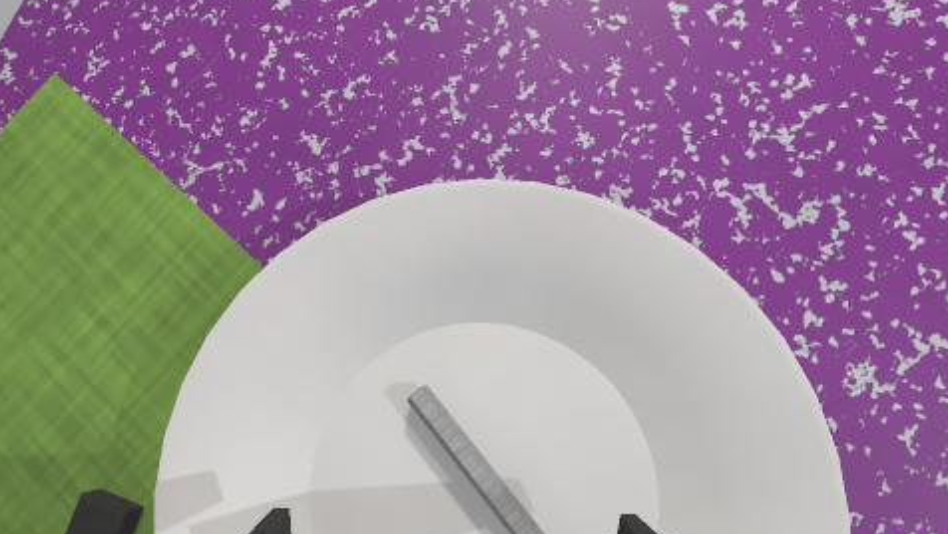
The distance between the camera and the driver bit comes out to 15.1 cm.
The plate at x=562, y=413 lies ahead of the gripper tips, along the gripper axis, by 3.2 cm.
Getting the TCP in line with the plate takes 3.6 cm right and 1.8 cm up.
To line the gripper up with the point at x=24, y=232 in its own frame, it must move 7.1 cm up.
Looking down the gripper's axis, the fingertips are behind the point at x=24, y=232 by 9.0 cm.
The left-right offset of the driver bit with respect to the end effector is 1.2 cm right.
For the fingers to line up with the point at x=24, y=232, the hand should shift 16.8 cm left.
